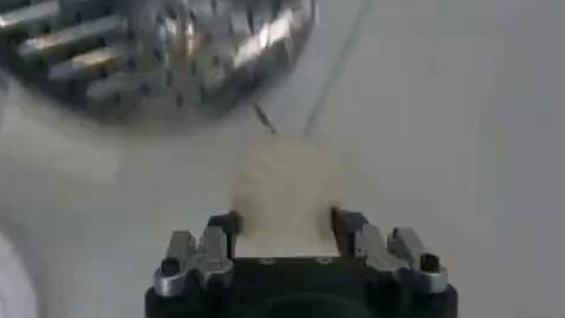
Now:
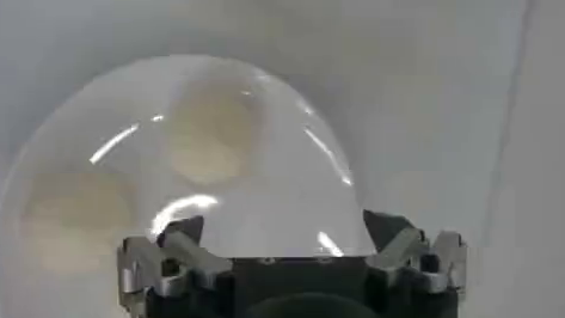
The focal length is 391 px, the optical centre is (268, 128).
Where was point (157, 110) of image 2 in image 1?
out of view
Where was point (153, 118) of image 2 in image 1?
out of view
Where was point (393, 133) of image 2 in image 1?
[110, 275]
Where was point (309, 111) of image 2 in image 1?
[7, 249]
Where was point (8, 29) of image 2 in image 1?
out of view
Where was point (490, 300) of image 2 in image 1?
out of view
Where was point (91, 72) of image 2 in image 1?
out of view
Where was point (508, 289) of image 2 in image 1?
out of view
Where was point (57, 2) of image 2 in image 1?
out of view
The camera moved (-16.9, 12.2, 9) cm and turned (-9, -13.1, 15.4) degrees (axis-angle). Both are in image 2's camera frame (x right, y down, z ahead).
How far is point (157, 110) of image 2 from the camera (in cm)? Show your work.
Match in image 1: out of view, so can't triangulate
Estimated depth ≈ 32.8 cm
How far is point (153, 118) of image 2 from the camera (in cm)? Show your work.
Match in image 1: out of view, so can't triangulate
Estimated depth ≈ 32.9 cm
